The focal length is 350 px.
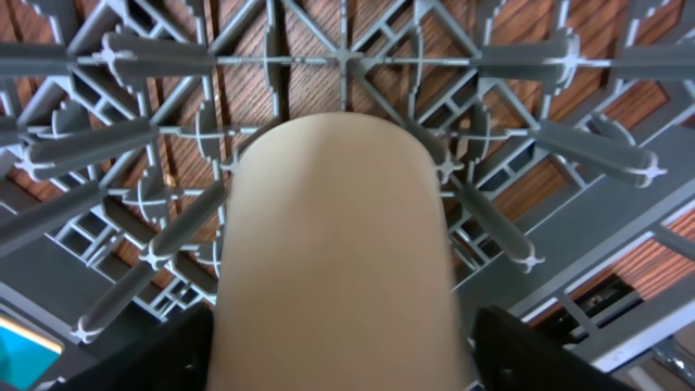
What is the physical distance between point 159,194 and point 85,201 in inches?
1.54

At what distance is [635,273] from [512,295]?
11.4 centimetres

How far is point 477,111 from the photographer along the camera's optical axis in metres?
0.193

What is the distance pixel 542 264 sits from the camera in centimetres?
18.5

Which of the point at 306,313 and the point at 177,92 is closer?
the point at 306,313

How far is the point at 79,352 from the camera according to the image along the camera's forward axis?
7.52 inches

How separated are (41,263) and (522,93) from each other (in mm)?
294

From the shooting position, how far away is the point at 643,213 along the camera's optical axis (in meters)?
0.164

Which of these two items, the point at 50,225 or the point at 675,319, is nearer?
the point at 675,319

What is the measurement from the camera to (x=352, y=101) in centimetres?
20.1

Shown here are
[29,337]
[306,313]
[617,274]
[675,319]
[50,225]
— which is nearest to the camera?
[306,313]

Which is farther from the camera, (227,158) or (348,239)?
(227,158)

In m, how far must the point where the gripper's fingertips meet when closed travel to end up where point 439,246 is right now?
0.034

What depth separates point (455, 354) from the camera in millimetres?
84

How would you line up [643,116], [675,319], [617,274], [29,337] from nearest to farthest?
[675,319]
[643,116]
[617,274]
[29,337]

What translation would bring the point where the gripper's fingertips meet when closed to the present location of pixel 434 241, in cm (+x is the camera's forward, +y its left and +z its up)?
(0.4, -2.6, 2.2)

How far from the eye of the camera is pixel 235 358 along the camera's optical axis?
77 mm

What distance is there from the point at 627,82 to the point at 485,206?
104mm

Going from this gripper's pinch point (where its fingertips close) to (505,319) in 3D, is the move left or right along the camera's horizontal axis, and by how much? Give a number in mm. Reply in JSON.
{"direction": "right", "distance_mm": 37}

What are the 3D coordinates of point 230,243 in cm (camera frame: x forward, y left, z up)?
(9.9, 3.2, -1.4)

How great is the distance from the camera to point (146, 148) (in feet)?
0.679

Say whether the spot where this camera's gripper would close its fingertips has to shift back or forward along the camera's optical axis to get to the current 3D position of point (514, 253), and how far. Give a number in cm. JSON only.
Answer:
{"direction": "forward", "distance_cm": 4.8}

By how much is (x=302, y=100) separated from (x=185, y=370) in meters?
0.154

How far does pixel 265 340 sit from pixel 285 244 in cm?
2.2

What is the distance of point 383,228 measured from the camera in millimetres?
91

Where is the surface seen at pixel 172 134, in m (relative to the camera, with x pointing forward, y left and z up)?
(0.206, 0.101, 0.035)

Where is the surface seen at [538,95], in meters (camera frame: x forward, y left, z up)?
(0.198, -0.109, 0.056)
